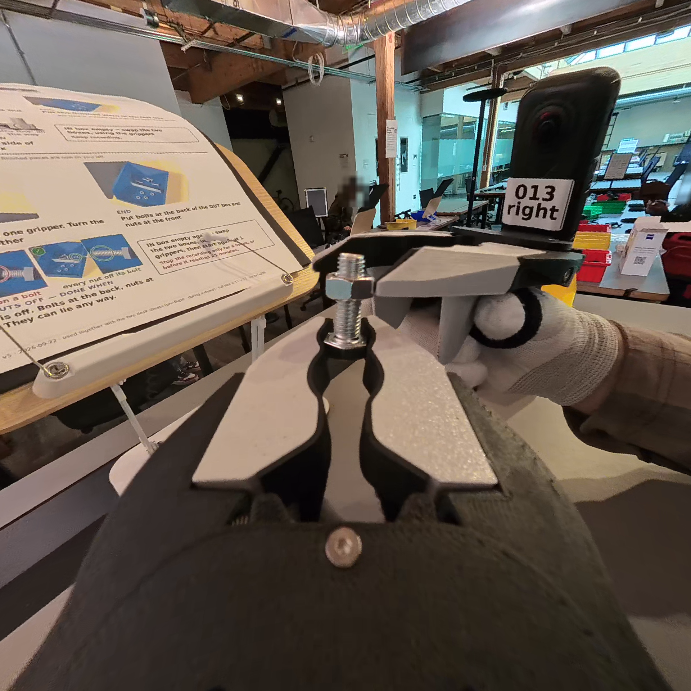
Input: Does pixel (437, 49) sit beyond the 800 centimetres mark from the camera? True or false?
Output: false
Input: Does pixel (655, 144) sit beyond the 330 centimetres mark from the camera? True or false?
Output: true
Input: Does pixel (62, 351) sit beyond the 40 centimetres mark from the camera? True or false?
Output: false
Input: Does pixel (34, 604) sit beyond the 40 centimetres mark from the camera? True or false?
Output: false
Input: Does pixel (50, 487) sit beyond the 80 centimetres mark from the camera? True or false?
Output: false
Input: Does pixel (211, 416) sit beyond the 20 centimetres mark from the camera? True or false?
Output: false
